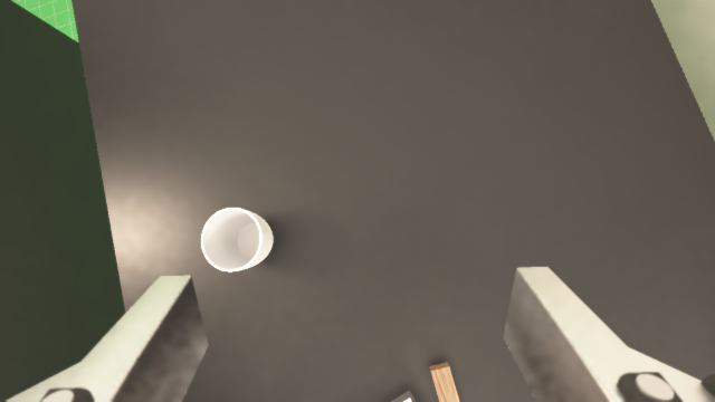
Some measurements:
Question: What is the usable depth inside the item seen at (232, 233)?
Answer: About 5.3 centimetres.

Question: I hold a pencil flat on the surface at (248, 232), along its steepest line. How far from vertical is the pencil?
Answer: About 89°.

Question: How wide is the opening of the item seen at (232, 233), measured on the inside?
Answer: About 5.5 centimetres.

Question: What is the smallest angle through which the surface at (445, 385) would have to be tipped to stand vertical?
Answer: About 90°.

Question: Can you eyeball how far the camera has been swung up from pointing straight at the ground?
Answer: About 10°.

